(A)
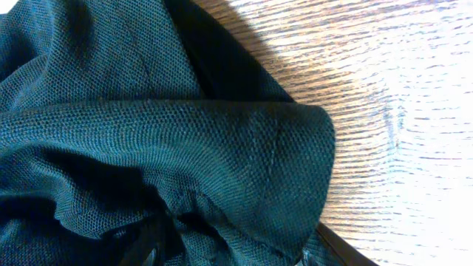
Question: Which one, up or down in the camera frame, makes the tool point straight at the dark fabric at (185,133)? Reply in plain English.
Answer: As shown by the wrist cam, the gripper reaches the dark fabric at (185,133) in aim by moving up.

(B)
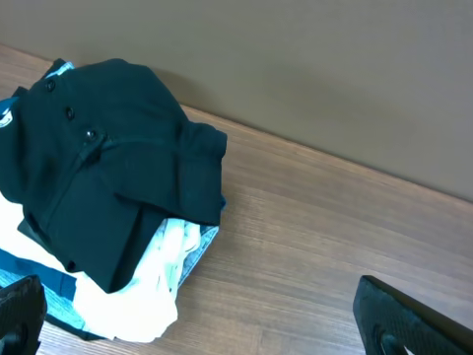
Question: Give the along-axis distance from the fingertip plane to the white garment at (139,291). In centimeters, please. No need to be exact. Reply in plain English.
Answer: The axial distance from the jaws to the white garment at (139,291) is 13 cm.

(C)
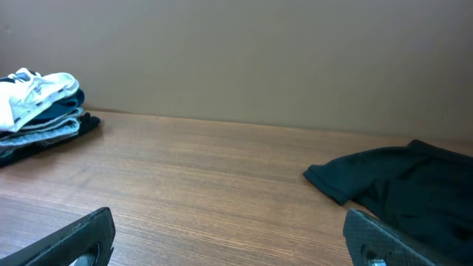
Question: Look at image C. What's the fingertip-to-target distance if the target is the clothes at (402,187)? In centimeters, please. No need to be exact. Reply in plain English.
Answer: The Euclidean distance from the gripper fingertips to the clothes at (402,187) is 39 cm.

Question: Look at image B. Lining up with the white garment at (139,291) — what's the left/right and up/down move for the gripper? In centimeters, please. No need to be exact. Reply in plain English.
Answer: Depth aside, aligning with the white garment at (139,291) needs a move of 5 cm left and 14 cm down.

